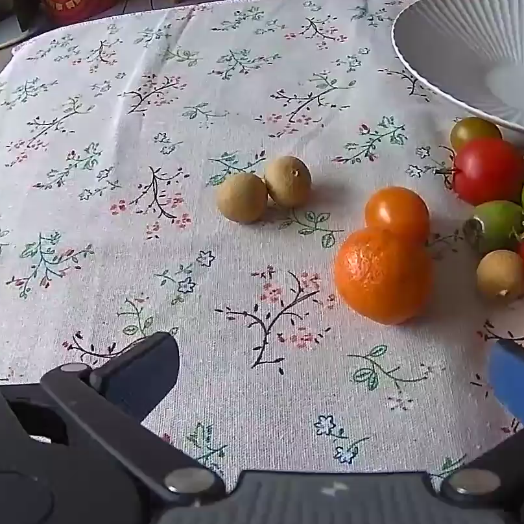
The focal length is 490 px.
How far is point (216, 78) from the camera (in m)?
0.349
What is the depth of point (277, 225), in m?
0.254
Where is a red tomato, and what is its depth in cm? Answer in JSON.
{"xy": [490, 170], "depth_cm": 24.6}
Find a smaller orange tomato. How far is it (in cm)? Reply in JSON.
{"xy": [393, 208], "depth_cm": 22.7}
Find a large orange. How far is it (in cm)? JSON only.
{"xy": [382, 275], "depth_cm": 19.3}
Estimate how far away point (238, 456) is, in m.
0.176
